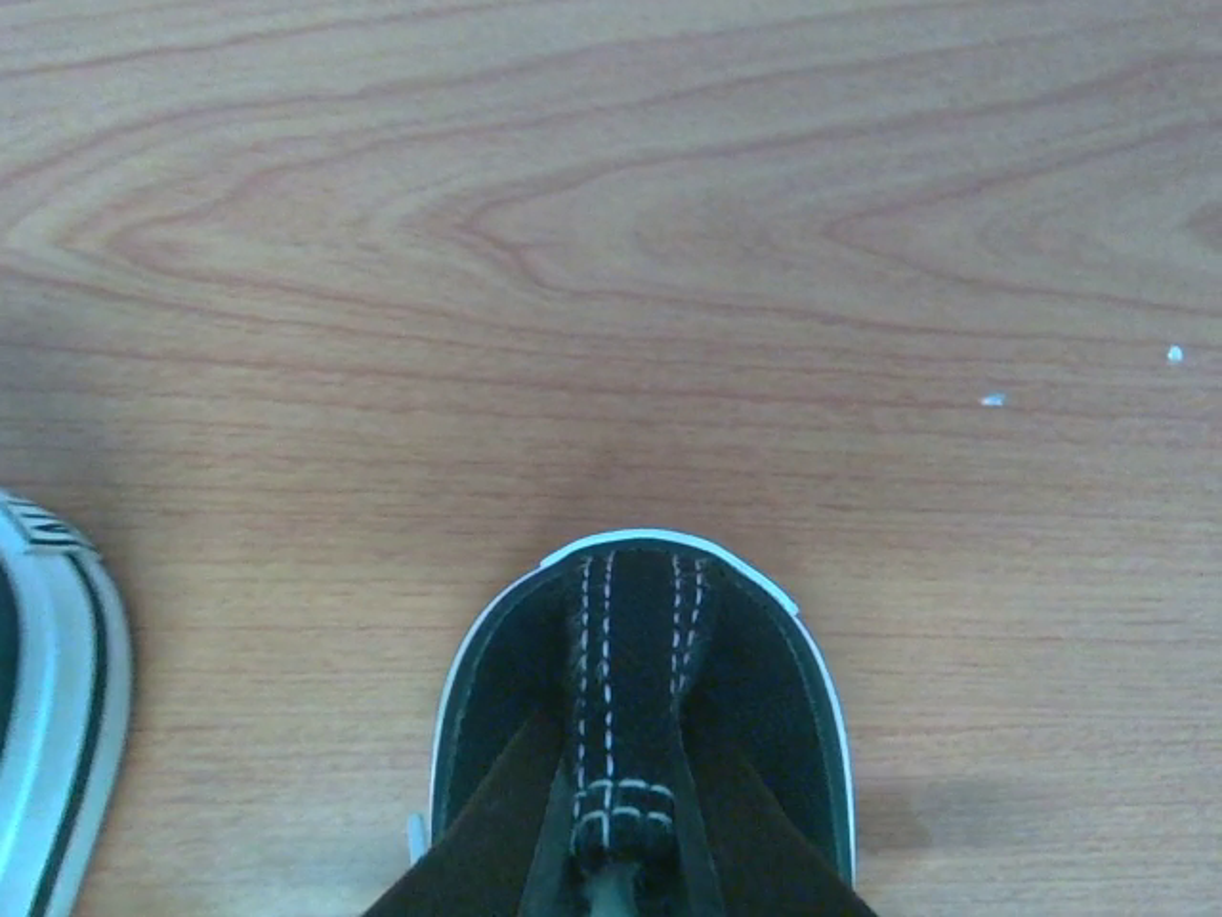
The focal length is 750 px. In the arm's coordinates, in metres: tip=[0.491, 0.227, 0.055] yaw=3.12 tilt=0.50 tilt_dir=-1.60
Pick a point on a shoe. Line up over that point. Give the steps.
Shoe: pixel (65, 648)
Where the gripper would land: (620, 722)
Error right in the image ≈ -0.085 m
Error up in the image ≈ 0.004 m
Image right, in the arm's axes = (cos(yaw), sin(yaw)) = (cos(3.12), sin(3.12)) = (-1.000, 0.022)
Image up, in the arm's axes = (-sin(yaw), cos(yaw)) = (-0.022, -1.000)
Move = error right × image right + error up × image up = -0.085 × (-1.000, 0.022) + 0.004 × (-0.022, -1.000) = (0.085, -0.006) m
Target = tip + move = (0.491, 0.227) + (0.085, -0.006) = (0.576, 0.221) m
Length of the move = √(0.085² + (-0.006)²) = 0.085 m
Lined up before moving (within 0.02 m)? 0.085 ≥ 0.02, so no
